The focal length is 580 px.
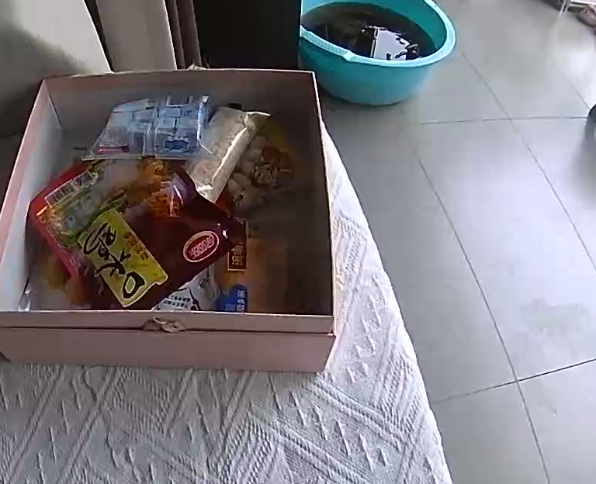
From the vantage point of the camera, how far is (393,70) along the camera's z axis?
3.869ft

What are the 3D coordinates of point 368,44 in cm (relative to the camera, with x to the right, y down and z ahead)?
(17.8, -46.9, 131.1)

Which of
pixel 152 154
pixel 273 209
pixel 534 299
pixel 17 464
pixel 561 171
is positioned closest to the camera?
pixel 17 464

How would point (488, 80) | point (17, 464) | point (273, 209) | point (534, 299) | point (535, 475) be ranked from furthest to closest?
point (488, 80)
point (534, 299)
point (535, 475)
point (273, 209)
point (17, 464)

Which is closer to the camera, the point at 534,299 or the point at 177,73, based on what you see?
the point at 177,73

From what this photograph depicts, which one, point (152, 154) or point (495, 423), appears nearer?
point (152, 154)

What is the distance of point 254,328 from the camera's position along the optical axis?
307mm

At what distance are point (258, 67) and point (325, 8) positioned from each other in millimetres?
320

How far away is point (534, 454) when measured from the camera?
902mm

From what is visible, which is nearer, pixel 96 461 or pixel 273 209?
pixel 96 461

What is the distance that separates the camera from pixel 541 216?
1191 mm

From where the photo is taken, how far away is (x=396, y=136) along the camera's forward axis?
126.6 cm

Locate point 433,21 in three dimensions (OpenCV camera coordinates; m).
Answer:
(0.341, -0.540, 1.308)

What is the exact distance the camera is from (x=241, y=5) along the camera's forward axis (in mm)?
1020

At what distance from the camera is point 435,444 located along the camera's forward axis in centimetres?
33.8

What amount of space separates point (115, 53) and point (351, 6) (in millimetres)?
772

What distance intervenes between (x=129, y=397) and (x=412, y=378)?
179mm

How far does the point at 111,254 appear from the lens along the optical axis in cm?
33.4

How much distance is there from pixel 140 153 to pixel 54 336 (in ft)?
0.445

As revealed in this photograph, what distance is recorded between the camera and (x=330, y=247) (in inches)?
13.01

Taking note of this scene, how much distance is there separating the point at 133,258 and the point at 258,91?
165 millimetres

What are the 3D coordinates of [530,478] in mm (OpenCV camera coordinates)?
(416, 375, 878)

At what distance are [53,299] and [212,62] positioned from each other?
860 millimetres
